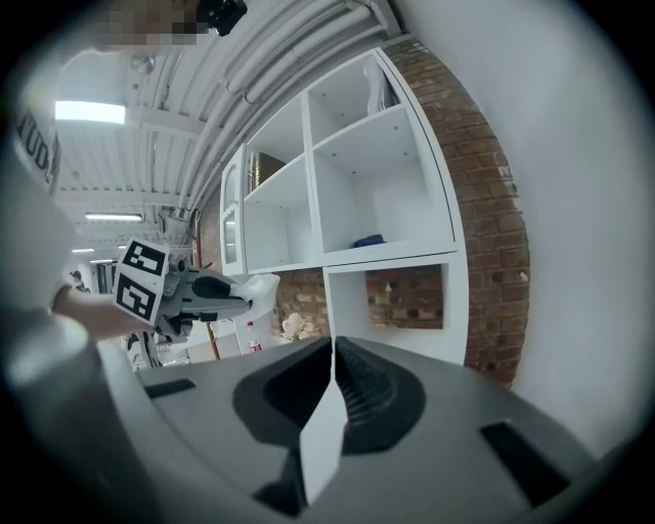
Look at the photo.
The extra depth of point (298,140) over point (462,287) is 43.9 centimeters.
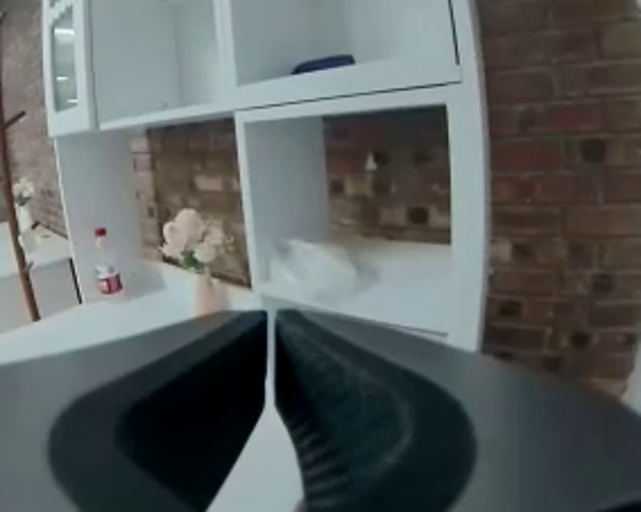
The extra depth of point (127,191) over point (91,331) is 16.2 centimeters.
